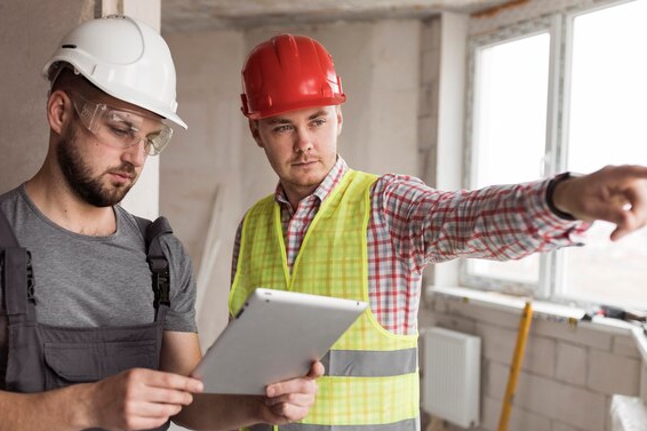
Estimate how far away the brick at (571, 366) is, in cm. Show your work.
Opposite edges: (571, 344), (571, 383)
Actual size ≈ 21.9 cm
Apparent size = 383 − 344 = 39 px
Focal length ≈ 640 px
Distance = focal length × actual size / apparent size = 640 × 21.9 / 39 = 359.4 cm
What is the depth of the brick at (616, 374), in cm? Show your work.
Opposite edges: (587, 371), (639, 371)
Actual size ≈ 26.9 cm
Apparent size = 639 − 587 = 52 px
Distance = focal length × actual size / apparent size = 640 × 26.9 / 52 = 331.1 cm
